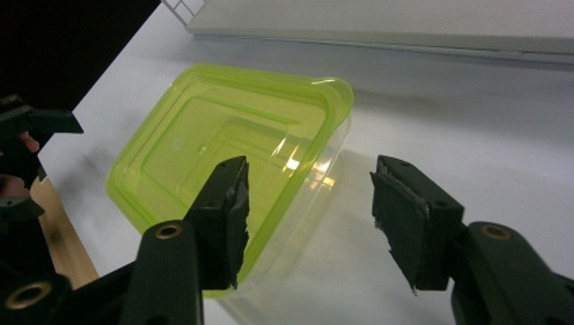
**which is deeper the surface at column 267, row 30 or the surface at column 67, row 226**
surface at column 67, row 226

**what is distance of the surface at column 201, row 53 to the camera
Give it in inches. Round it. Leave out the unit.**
13

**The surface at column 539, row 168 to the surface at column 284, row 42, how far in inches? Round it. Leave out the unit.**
8

